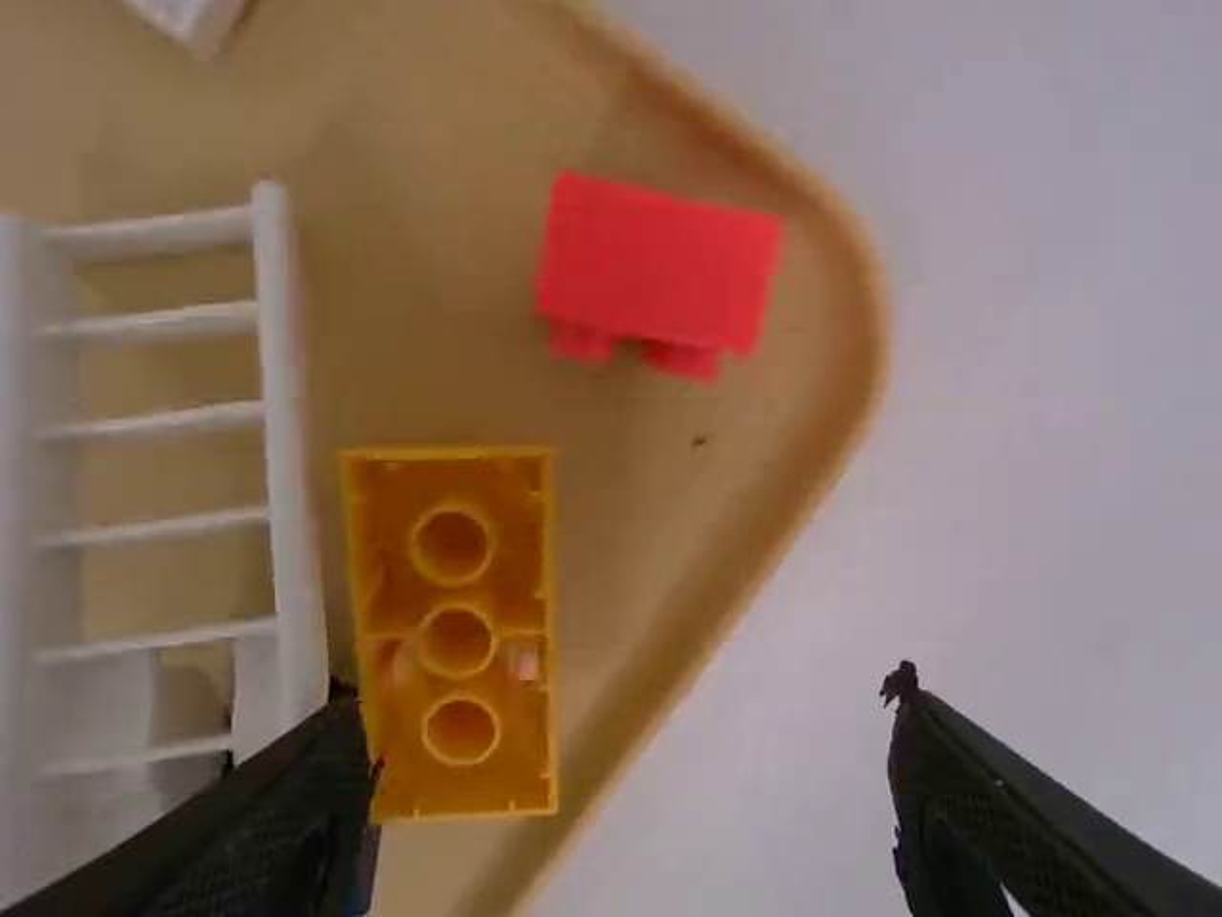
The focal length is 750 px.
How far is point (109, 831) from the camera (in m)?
0.102
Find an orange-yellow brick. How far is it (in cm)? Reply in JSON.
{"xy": [457, 631], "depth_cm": 12.4}
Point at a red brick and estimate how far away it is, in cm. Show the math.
Pixel: (661, 266)
Edge pixels: (542, 260), (768, 299)
Size in pixels = √((768 − 542)² + (299 − 260)²) = 229 px
True size ≈ 3.2 cm
Depth = focal length × true size / size in pixels = 750 × 3.2 / 229 = 10.5 cm
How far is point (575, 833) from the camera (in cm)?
15.5
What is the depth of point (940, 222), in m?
0.140
